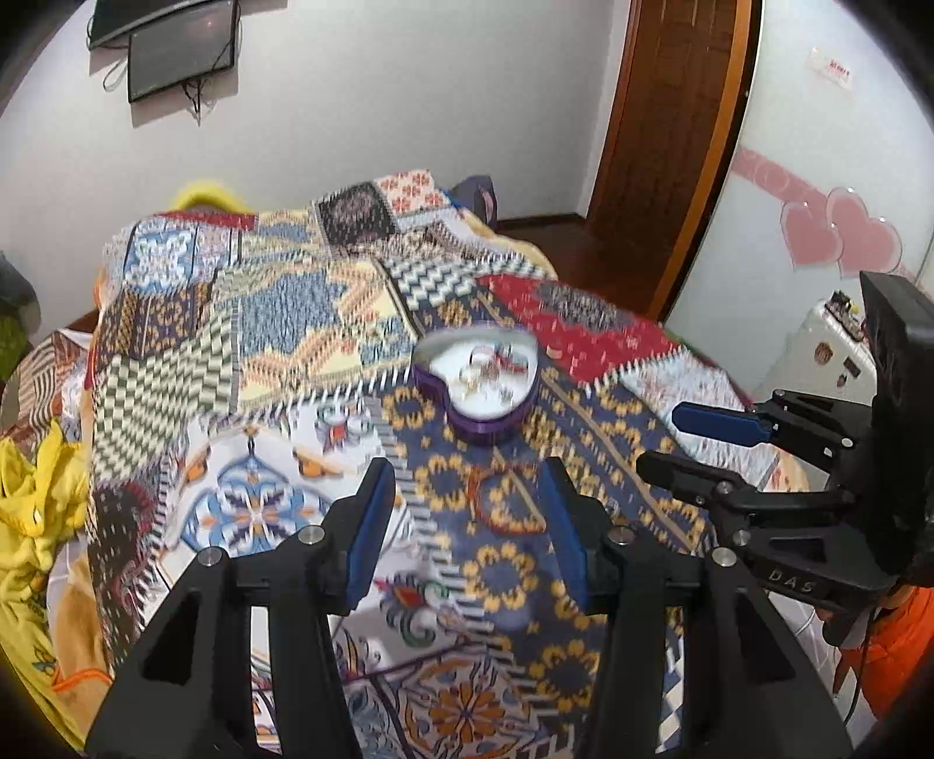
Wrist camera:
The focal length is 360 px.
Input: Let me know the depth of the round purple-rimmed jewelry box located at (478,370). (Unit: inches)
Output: 10.5 inches
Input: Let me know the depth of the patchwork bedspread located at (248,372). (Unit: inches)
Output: 11.0 inches
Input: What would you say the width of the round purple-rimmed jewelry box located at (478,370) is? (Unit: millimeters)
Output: 89 millimeters
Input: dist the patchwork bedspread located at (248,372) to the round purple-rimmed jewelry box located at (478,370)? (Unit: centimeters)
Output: 20.6 centimeters
